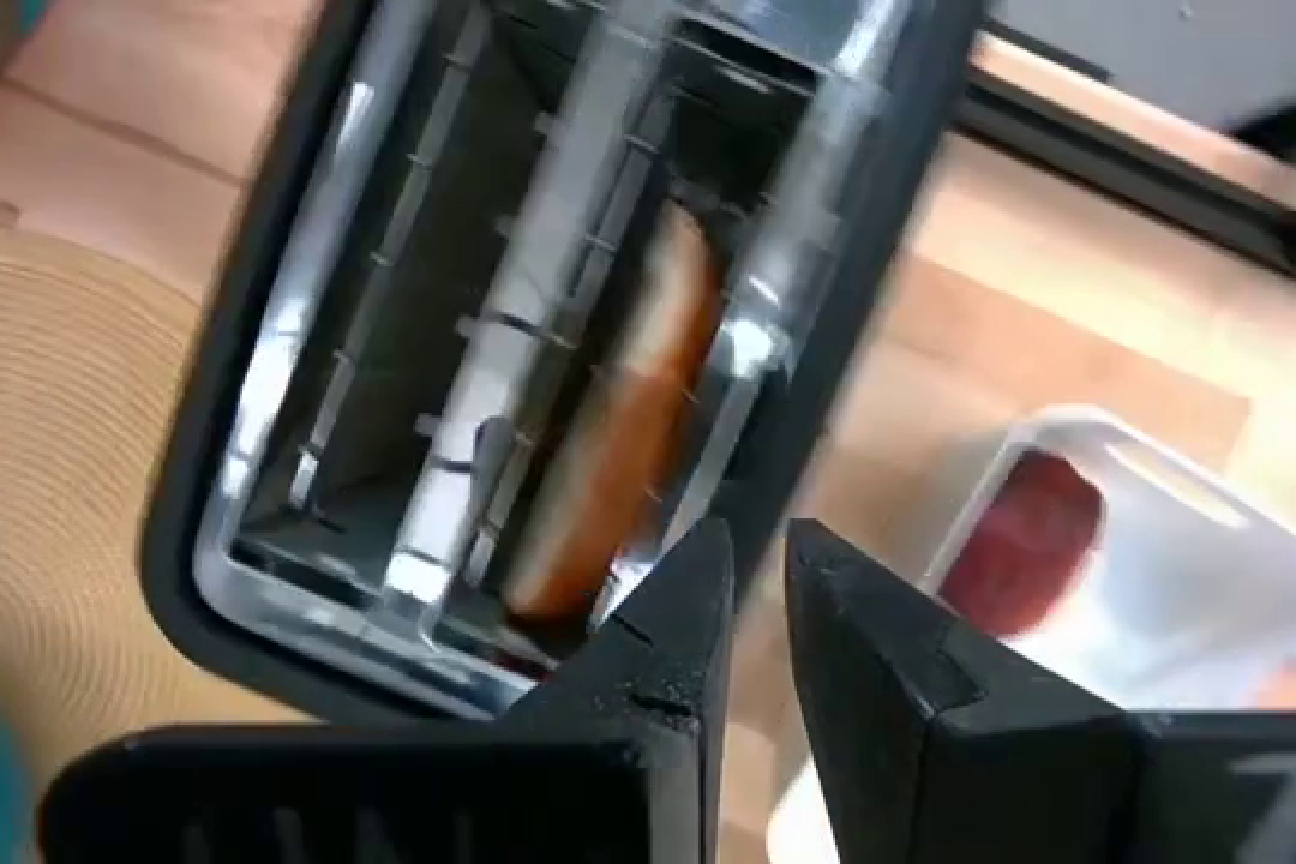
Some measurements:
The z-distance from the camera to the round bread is 0.165 m.
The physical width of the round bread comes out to 0.023 m.
